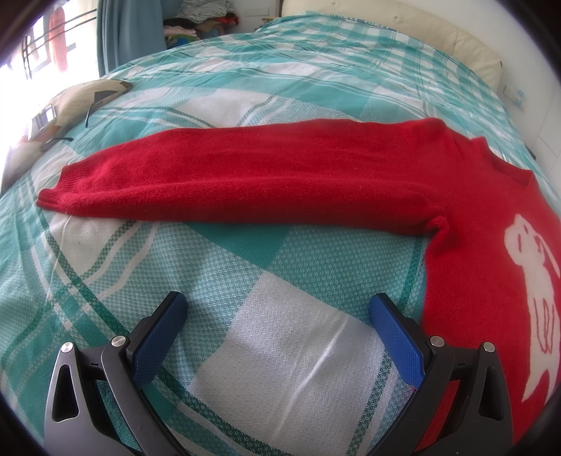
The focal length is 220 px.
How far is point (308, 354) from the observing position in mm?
78

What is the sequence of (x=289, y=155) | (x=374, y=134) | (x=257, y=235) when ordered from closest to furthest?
(x=257, y=235), (x=289, y=155), (x=374, y=134)

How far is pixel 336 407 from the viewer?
0.063 meters

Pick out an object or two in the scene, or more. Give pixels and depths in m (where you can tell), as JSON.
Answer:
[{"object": "tan bag", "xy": [70, 102]}, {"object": "blue curtain", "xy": [129, 31]}, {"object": "bed", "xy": [280, 274], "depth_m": 0.098}, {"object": "neckline", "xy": [505, 168]}]

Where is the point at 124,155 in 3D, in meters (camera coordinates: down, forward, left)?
(-0.067, 0.144, 0.132)

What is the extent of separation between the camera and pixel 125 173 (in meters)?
0.131

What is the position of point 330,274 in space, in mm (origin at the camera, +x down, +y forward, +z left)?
(19, 97, -24)

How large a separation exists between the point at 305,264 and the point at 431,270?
0.250ft

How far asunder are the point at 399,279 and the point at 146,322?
0.394 ft

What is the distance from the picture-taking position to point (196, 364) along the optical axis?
7.8 cm

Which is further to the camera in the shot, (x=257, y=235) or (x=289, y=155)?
(x=289, y=155)

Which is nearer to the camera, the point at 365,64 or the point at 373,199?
the point at 373,199

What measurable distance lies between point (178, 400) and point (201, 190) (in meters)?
0.107

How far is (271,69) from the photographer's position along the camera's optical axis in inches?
10.75

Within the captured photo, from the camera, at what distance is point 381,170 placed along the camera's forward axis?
0.141 metres

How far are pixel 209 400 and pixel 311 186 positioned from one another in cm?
11.6

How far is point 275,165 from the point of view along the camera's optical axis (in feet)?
0.442

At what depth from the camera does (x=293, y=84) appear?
228 millimetres
